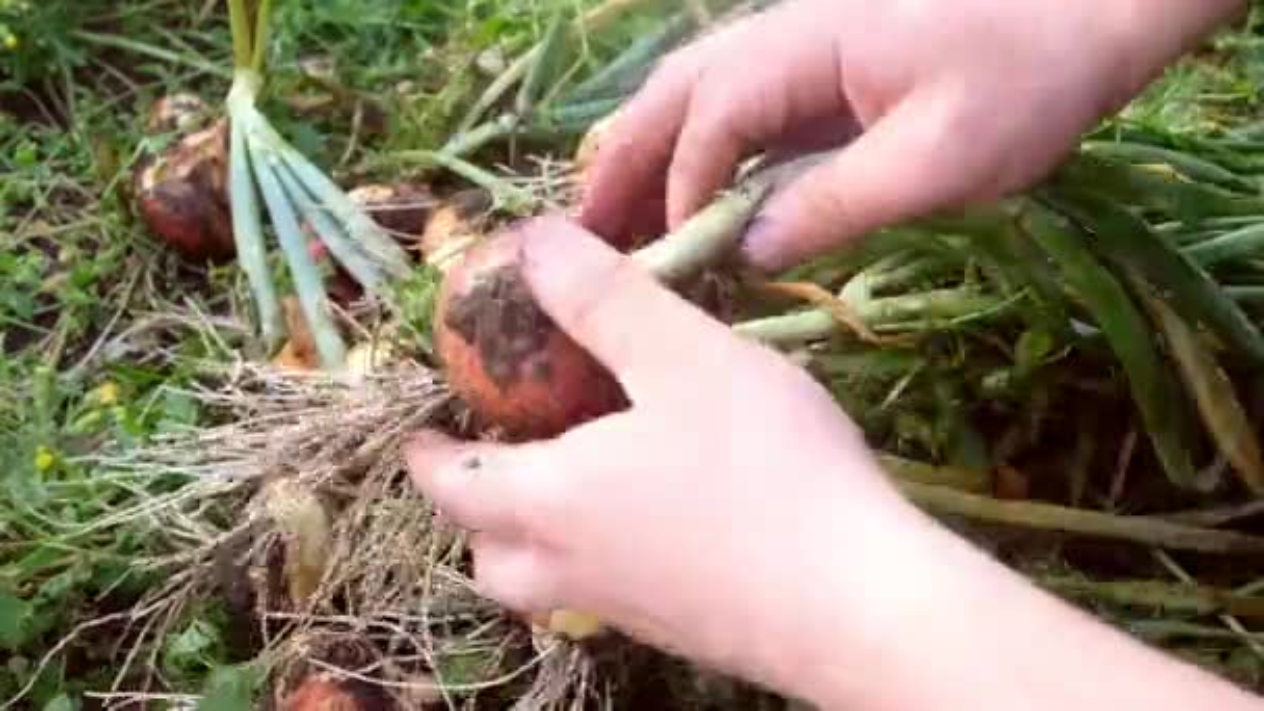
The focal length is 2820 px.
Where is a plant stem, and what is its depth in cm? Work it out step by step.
Pixel: (870, 314)
Opposite edges: (734, 331), (1001, 300)
Apparent size = √((1001 - 734)² + (331 - 300)²) = 269 px
True size ≈ 10.0 cm
Distance from the camera = focal length · true size / apparent size = 2820 · 10.0 / 269 = 104.8 cm
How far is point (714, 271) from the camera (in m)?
0.952
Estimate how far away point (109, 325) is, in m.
1.401
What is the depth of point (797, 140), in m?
0.945
